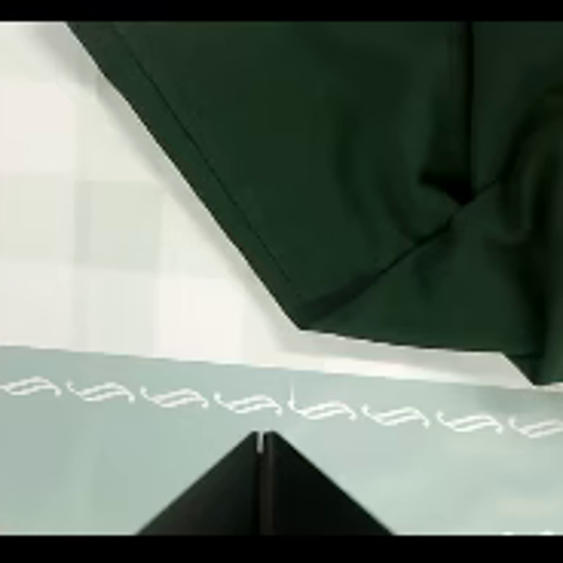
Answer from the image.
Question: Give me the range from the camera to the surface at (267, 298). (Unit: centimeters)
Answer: Estimated at 33.6 cm.

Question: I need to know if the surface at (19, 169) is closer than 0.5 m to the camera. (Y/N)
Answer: Y

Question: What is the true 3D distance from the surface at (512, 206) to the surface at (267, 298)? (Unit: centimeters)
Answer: Best guess: 11.9 cm.

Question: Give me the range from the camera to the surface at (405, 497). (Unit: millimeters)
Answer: 357 mm, roughly.

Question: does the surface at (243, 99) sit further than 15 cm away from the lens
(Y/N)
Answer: Y

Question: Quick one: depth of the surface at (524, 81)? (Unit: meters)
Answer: 0.316 m from the camera.

